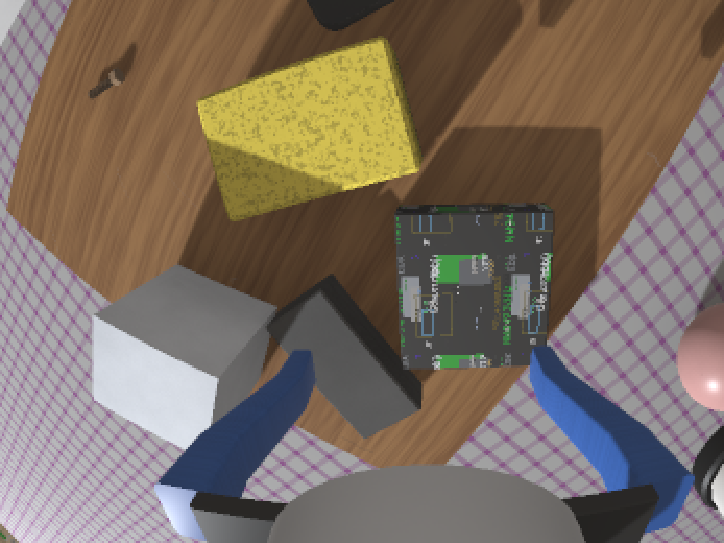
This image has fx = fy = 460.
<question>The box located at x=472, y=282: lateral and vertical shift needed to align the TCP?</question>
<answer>Move 2.5 centimeters to the right and 1.3 centimeters up to align with the box located at x=472, y=282.</answer>
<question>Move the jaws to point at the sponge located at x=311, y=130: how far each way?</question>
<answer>Approximately 4.6 centimeters to the left and 8.6 centimeters up.</answer>
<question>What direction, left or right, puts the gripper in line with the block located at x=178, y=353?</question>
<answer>Hmm, left.</answer>
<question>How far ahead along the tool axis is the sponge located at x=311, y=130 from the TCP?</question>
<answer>Roughly 4.3 centimeters.</answer>
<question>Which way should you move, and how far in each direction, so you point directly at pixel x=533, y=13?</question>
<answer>I'd say 5.7 centimeters to the right and 14.5 centimeters up.</answer>
